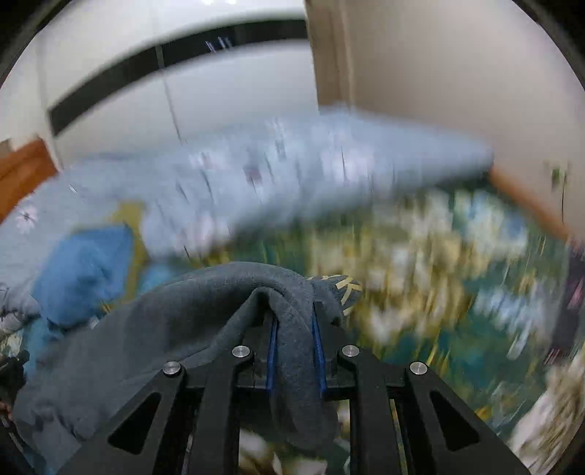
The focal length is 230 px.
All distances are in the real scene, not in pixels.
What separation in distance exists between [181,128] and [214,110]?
25.5 cm

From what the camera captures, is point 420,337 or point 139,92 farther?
point 139,92

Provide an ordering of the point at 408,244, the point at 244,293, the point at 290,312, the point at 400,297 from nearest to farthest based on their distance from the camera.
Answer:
the point at 290,312
the point at 244,293
the point at 400,297
the point at 408,244

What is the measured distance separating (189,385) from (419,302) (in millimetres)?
271

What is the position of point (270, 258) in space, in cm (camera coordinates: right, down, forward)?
(-3.3, 1.0, 34.7)

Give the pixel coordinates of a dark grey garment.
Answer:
(154, 329)

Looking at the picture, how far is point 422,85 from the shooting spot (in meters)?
1.343

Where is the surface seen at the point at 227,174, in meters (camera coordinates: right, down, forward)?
(-0.140, -0.170, 0.463)

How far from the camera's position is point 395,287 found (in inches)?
10.68

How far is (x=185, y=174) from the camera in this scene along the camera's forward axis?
2.098ft

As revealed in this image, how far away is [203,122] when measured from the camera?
4.155ft

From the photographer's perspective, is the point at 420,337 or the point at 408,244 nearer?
the point at 420,337

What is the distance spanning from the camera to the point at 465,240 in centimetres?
30.8

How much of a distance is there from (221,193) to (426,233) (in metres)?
0.376

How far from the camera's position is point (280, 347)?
0.292ft

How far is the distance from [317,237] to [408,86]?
2216mm

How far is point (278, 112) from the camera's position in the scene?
137.2 centimetres

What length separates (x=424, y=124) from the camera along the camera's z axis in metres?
1.570
